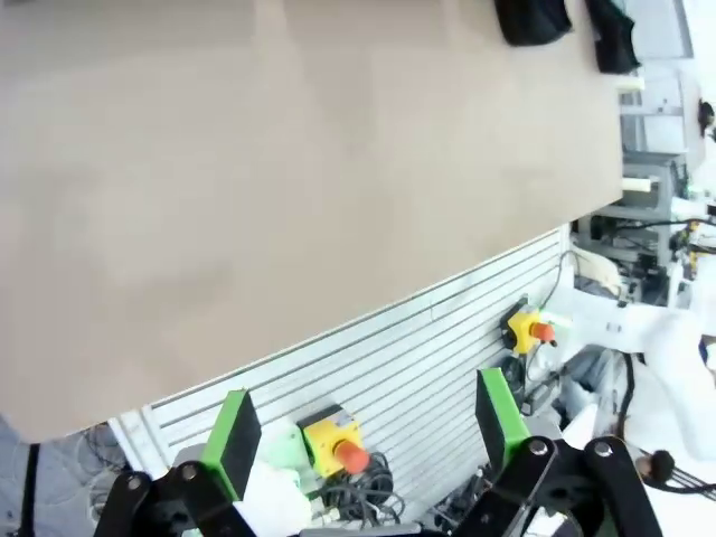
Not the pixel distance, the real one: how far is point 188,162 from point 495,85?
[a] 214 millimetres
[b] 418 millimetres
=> [b] 418 millimetres
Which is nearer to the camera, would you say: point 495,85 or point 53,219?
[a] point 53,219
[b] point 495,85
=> [a] point 53,219
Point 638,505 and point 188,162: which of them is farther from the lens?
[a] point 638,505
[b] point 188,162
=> [b] point 188,162
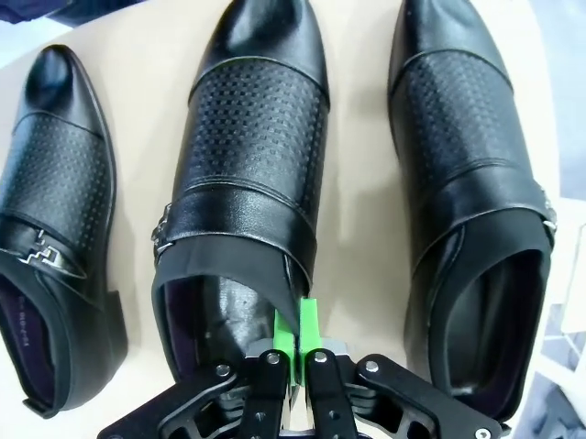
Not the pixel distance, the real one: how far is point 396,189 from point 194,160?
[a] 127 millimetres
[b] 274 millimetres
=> [a] 127 millimetres
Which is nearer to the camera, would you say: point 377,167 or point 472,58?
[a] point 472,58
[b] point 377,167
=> [a] point 472,58
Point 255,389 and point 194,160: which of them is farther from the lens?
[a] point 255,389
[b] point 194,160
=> [b] point 194,160
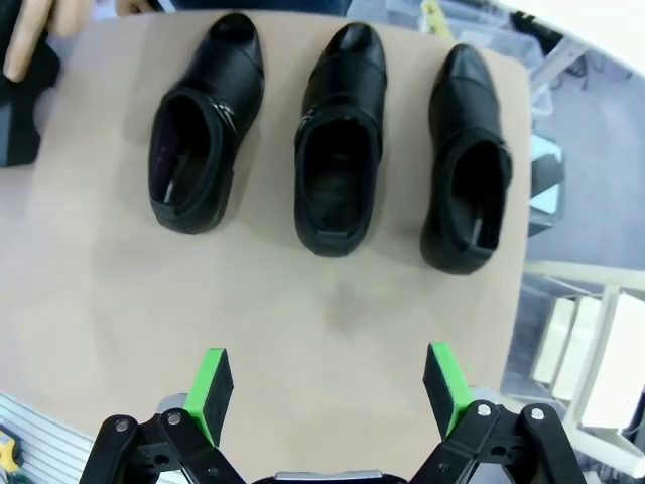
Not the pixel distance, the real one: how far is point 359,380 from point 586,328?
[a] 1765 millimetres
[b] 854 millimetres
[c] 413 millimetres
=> [b] 854 millimetres
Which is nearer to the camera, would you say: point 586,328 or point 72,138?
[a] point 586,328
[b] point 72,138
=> [b] point 72,138
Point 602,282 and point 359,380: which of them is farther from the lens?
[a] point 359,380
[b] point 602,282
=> [b] point 602,282
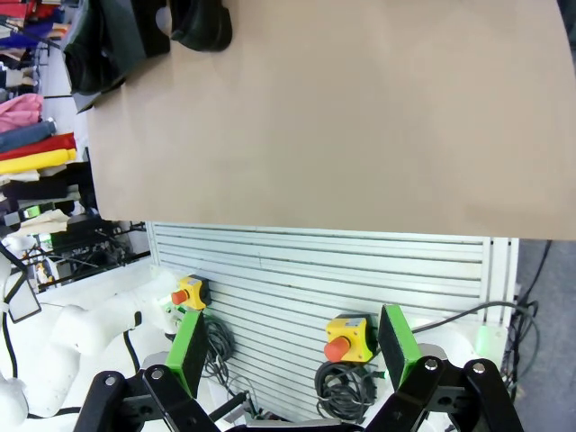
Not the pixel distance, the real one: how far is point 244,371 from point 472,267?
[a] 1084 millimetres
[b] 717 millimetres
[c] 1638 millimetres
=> [b] 717 millimetres
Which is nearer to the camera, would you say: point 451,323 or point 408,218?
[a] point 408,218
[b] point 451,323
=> [a] point 408,218
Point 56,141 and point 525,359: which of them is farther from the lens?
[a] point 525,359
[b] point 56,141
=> [b] point 56,141
